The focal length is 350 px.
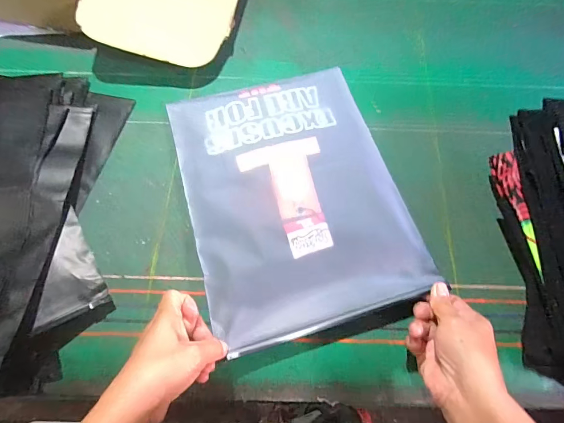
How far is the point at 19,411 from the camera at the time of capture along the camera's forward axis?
34.5 cm

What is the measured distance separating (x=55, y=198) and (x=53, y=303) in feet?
0.406

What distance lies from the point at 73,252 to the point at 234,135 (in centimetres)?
23.2

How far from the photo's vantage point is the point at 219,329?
0.364 meters

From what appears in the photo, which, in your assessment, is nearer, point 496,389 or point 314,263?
point 496,389

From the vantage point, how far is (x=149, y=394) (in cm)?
27.7

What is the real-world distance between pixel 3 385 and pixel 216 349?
0.204 metres

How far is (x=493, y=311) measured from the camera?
39.3 cm

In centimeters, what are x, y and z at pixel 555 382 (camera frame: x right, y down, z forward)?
(28.6, 17.9, 35.5)

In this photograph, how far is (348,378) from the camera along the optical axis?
36.5 cm

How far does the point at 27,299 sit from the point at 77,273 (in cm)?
4.8

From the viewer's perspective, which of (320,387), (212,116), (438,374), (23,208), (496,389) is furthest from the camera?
(212,116)

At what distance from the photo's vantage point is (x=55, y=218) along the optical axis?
406 millimetres

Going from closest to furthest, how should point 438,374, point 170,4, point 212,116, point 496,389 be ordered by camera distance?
point 496,389
point 438,374
point 212,116
point 170,4

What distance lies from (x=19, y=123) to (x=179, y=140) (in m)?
0.207

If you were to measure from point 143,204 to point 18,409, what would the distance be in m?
0.235

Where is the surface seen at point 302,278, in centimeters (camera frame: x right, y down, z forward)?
(2.4, 7.5, 39.0)

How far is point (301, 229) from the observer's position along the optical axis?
0.405 m

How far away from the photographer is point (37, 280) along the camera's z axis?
369 mm

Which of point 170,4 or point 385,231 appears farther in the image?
point 170,4

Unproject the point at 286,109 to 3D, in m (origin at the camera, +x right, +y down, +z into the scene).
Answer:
(0.007, -0.140, 0.479)

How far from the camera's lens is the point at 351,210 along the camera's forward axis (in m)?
0.419

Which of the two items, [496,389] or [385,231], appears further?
[385,231]
